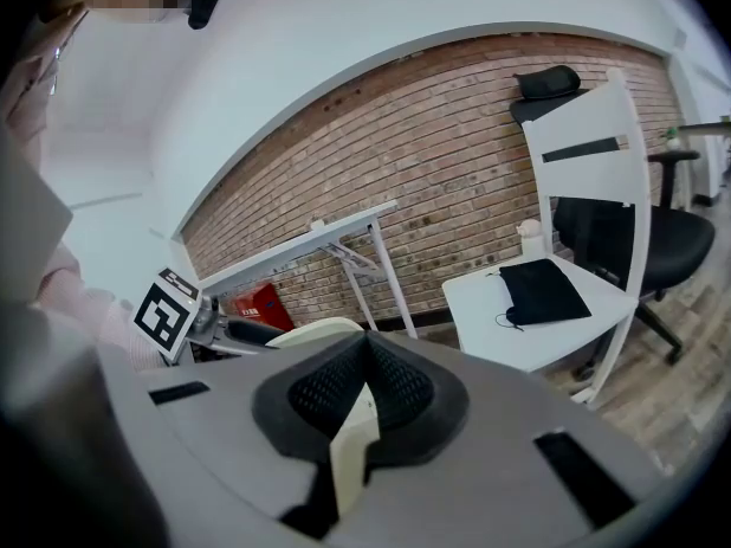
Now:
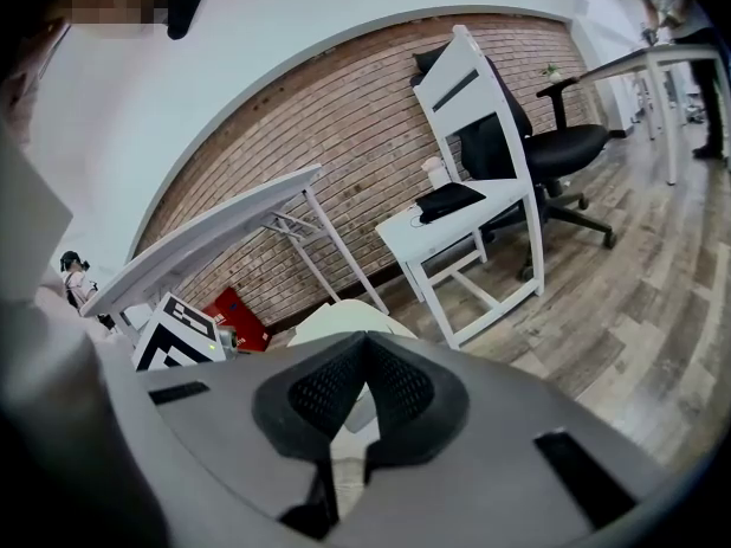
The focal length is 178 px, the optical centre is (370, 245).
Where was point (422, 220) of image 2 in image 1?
[510, 319]
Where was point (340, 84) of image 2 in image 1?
[425, 96]
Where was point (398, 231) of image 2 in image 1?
[473, 313]
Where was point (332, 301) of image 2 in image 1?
[368, 327]
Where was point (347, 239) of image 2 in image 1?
[401, 272]
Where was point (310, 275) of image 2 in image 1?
[353, 296]
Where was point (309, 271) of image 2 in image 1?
[352, 293]
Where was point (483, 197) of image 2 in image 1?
[587, 312]
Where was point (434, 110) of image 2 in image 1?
[544, 160]
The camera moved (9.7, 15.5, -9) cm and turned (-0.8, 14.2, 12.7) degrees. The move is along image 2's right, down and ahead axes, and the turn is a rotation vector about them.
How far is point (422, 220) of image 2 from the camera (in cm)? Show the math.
Same point in image 1: (510, 319)
Lens distortion: too large to triangulate
Estimated depth ≈ 46.0 cm
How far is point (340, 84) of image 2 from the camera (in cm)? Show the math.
Same point in image 1: (425, 96)
Lens distortion: too large to triangulate
Estimated depth ≈ 79.0 cm
